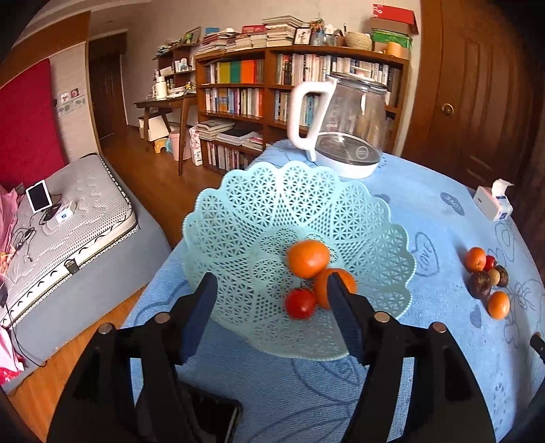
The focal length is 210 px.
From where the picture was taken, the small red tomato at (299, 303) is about 16.4 cm away.
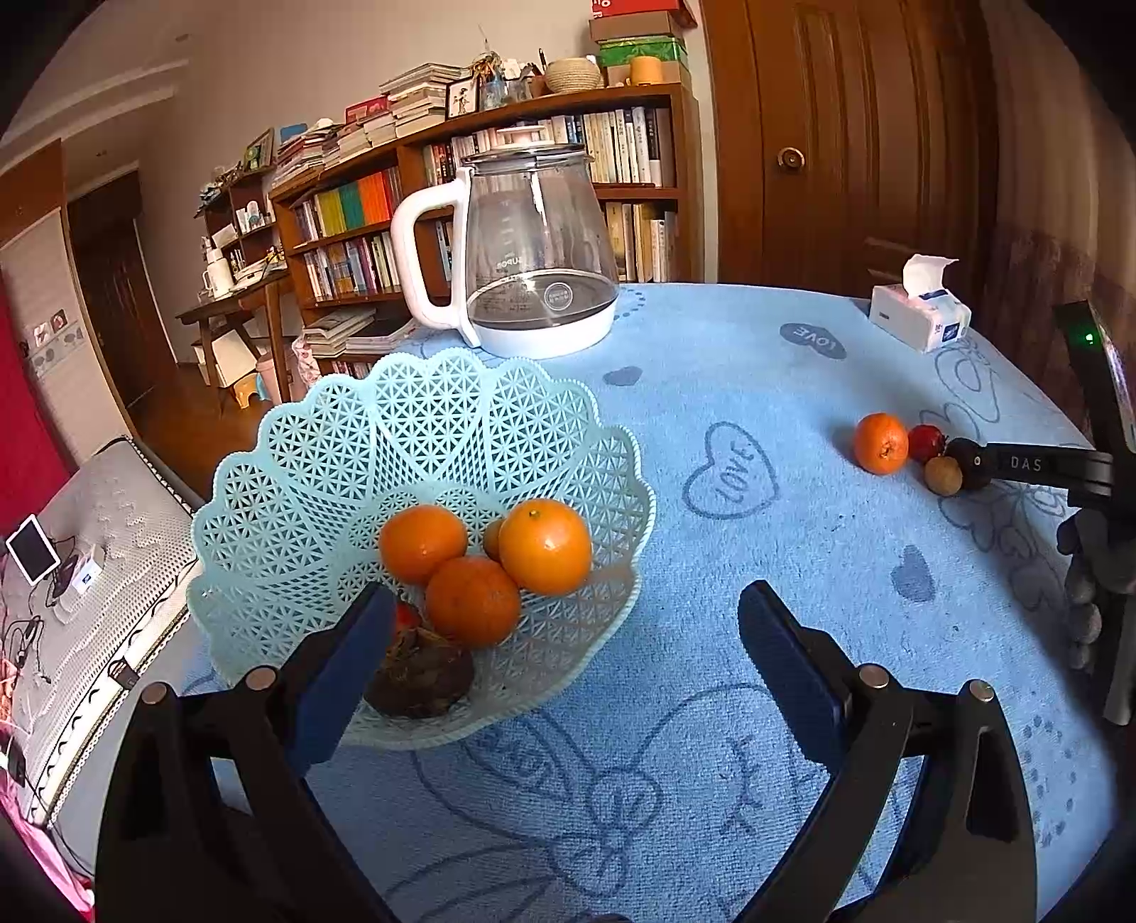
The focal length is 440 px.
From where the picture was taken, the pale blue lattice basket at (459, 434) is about 25.7 cm away.
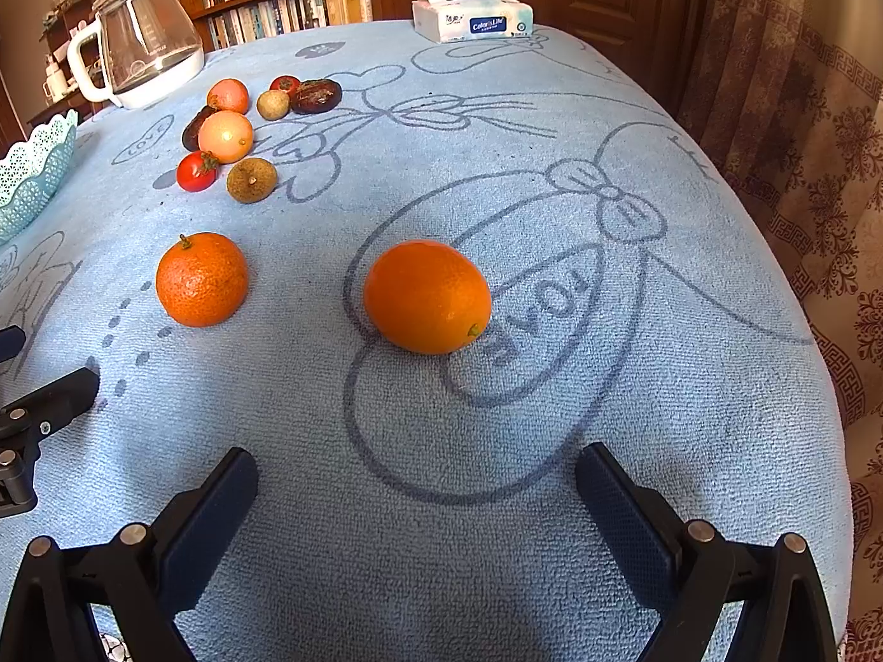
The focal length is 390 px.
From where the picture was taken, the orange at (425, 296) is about 11.4 cm away.
